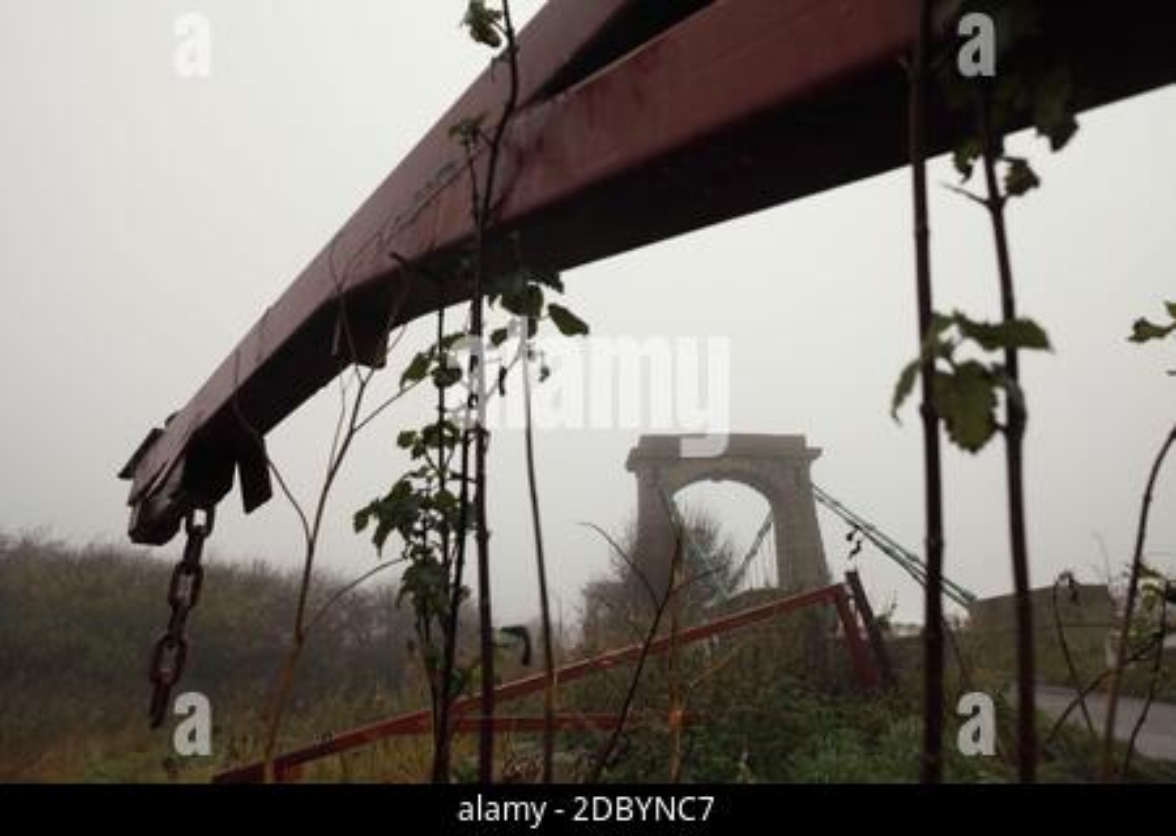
Depth estimate for the hanging chain, please. -> Approximately 180 cm
Can u tell how long the hanging chain is -> Approximately 49 cm
